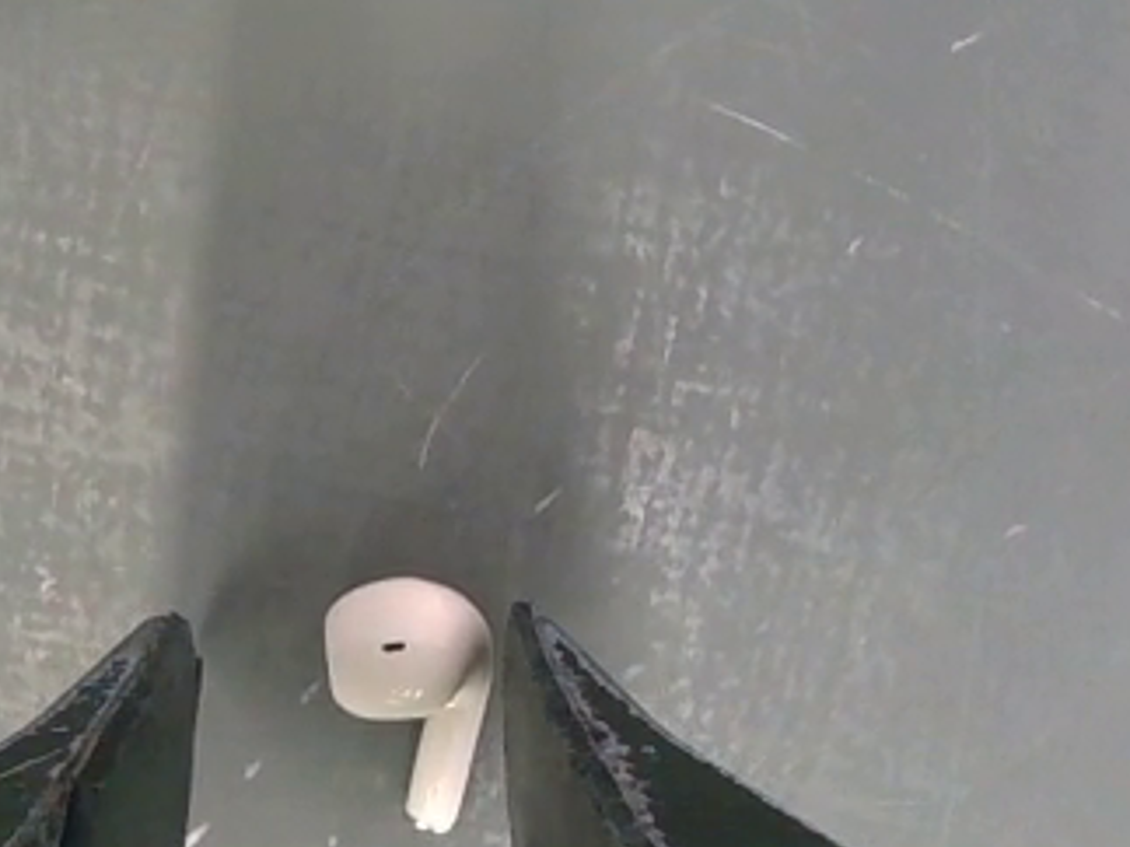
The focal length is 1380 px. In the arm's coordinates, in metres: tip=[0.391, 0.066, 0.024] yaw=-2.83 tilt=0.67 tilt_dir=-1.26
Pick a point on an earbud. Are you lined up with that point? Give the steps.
Earbud: at (404, 642)
Where the gripper would land if it went straight down: (350, 648)
Error right in the picture ~ 0.006 m
Error up in the picture ~ 0.002 m
Picture right, in the arm's axes = (cos(yaw), sin(yaw)) = (cos(-2.83), sin(-2.83)) = (-0.952, -0.307)
Picture up, in the arm's axes = (-sin(yaw), cos(yaw)) = (0.307, -0.952)
Move = error right * picture right + error up * picture up = 0.006 * (-0.952, -0.307) + 0.002 * (0.307, -0.952) = (-0.005, -0.004) m
Target = tip + move = (0.391, 0.066) + (-0.005, -0.004) = (0.386, 0.062) m
Length of the move = sqrt((-0.005)**2 + (-0.004)**2) = 0.006 m
Lined up (within 0.02 m)? 0.006 < 0.02, so yes
